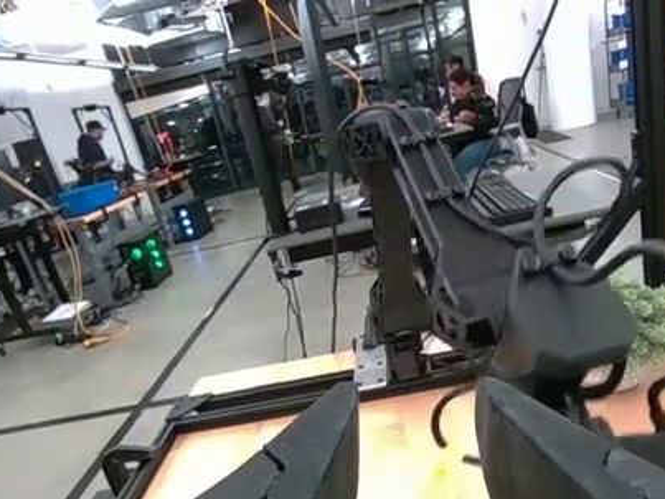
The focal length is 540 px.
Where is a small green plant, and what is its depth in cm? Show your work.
Location: (647, 299)
Edges: (643, 282), (658, 362)
Apparent span = sqrt((658 - 643)^2 + (362 - 282)^2) = 81 px
Physical span: about 9.5 cm
Distance = focal length * physical span / apparent span = 540 * 9.5 / 81 = 63.3 cm
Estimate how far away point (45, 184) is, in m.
4.363
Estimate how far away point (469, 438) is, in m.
0.653
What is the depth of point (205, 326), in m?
3.720
